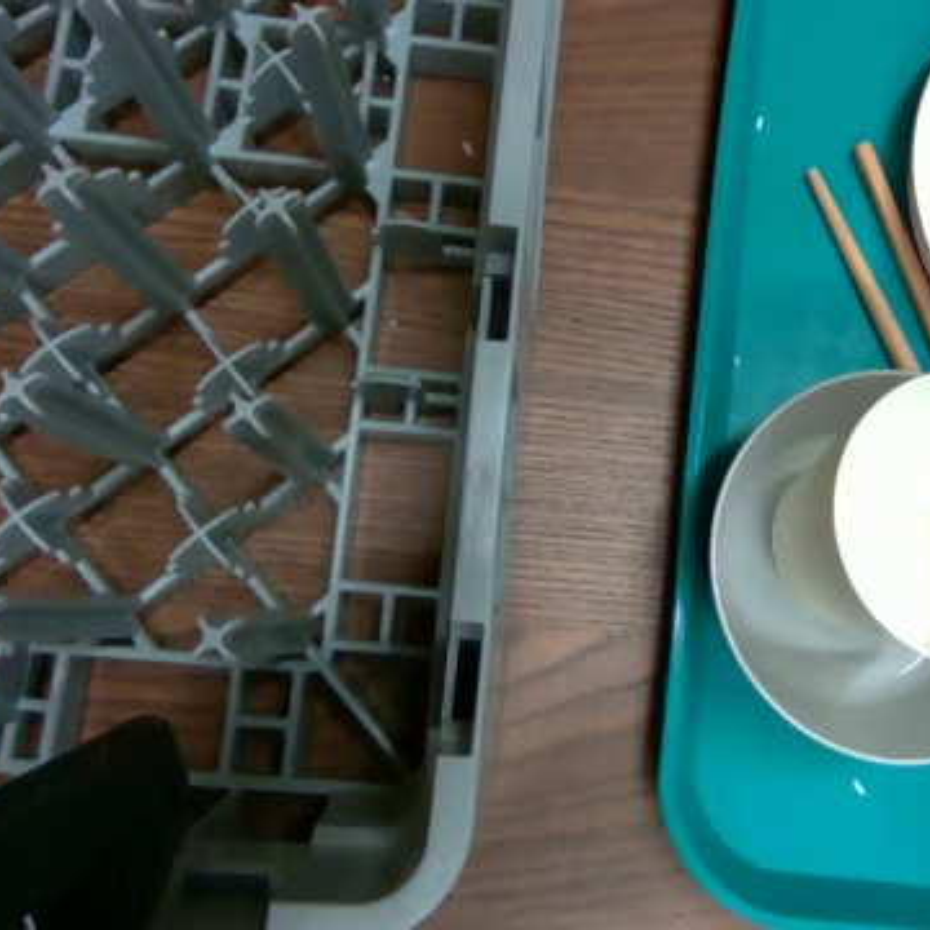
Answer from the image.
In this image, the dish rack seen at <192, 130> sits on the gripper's left.
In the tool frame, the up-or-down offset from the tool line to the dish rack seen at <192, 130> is 5.2 cm up.
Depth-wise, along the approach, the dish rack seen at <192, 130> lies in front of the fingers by 21.6 cm.
